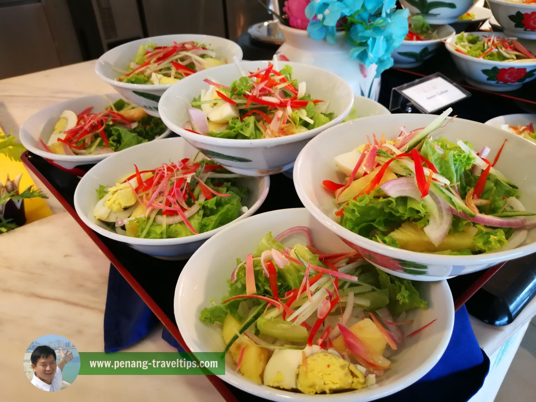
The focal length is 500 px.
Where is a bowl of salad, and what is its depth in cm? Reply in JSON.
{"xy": [255, 112], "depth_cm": 48.1}
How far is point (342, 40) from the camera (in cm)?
54.8
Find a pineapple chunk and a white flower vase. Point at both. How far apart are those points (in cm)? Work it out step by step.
Pineapple chunk: pixel (424, 244), depth ≈ 34.7 cm
White flower vase: pixel (329, 60), depth ≈ 55.8 cm
Difference in the image plane ≈ 19.1 cm
Depth difference = 55.8 − 34.7 = 21.1 cm
Total distance = √(difference in the image plane² + depth difference²) = √(19.1² + 21.1²) = 28.5 cm
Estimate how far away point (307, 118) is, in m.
0.474
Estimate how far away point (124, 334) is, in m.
0.439
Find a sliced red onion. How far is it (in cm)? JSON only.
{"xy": [495, 219], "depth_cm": 34.3}
